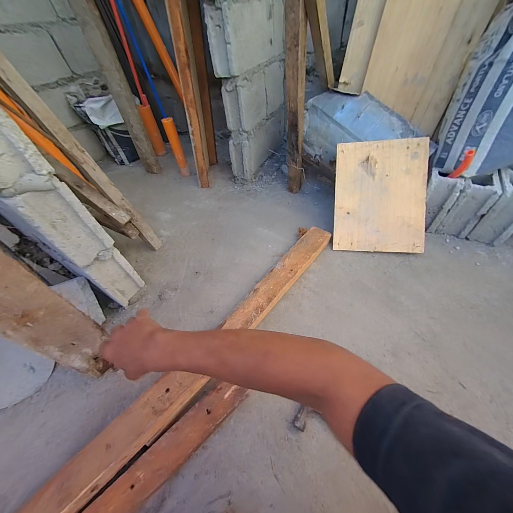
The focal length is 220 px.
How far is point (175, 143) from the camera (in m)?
1.19
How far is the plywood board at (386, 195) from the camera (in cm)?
78.3
